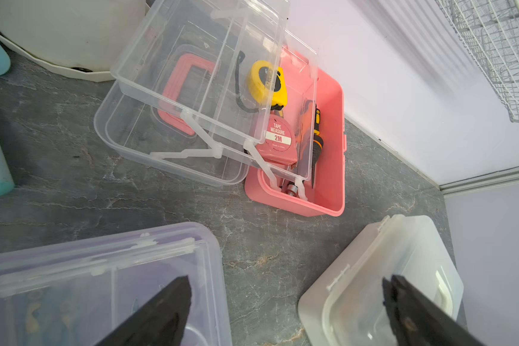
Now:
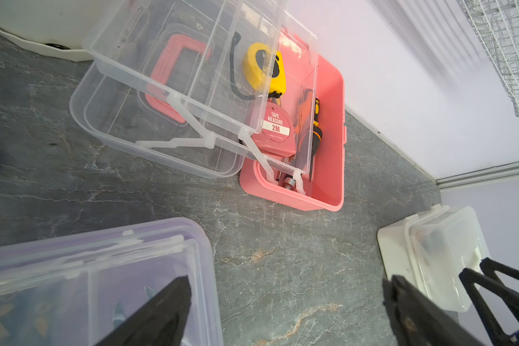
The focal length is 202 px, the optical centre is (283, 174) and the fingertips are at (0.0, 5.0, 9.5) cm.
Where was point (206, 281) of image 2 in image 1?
[216, 282]
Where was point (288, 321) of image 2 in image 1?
[293, 325]
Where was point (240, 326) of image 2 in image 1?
[246, 328]
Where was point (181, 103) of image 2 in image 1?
[192, 118]
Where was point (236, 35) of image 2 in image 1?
[240, 53]
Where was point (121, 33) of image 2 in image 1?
[140, 57]
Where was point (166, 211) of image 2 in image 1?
[176, 218]
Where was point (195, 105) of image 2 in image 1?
[204, 119]
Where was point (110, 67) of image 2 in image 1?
[129, 87]
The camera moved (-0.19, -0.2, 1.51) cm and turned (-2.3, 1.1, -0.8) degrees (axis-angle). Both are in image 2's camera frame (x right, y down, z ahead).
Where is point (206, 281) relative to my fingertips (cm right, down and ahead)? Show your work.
In image 1: (216, 282)
Lens distortion: small, but non-square pixels can throw off triangulation
Depth by eye ≈ 17.2 cm
Right of the camera ≈ -6.6 cm
Down from the camera ≈ 8.6 cm
From the fingertips = (right, down, depth) − fingertips = (-6.6, 8.6, 17.2) − (0.0, 5.0, 9.5) = (-6.6, 3.6, 7.7) cm
Would closing now pinch that exact spot? no
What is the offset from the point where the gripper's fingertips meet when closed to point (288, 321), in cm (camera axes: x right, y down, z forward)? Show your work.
In image 1: (293, 325)
Lens distortion: small
Without the rotation = (293, 325) rotated by (2.3, -1.1, 0.8) degrees = (287, 313)
Parallax in y = 313 − 321 = -8 px, too small to triangulate
Depth by eye ≈ 28.9 cm
Right of the camera ≈ 0.7 cm
Down from the camera ≈ 19.9 cm
From the fingertips = (right, down, depth) − fingertips = (0.7, 19.9, 28.9) − (0.0, 5.0, 9.5) = (0.7, 14.9, 19.4) cm
Would closing now pinch that exact spot? no
